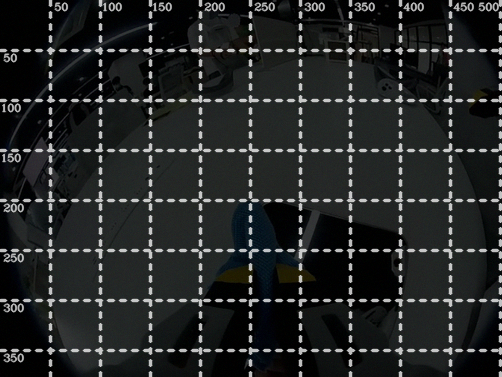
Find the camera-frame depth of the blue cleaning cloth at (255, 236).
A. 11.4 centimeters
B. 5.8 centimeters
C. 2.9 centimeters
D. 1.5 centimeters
A
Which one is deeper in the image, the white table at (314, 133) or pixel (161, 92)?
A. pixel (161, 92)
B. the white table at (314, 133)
A
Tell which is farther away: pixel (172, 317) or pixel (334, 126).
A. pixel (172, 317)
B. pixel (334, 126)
B
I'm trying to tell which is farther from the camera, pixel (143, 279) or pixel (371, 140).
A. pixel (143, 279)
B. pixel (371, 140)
B
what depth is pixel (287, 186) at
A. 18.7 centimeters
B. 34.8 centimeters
A
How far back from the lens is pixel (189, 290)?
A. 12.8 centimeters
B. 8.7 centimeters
A
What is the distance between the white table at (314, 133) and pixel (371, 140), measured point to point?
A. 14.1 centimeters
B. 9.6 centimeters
B
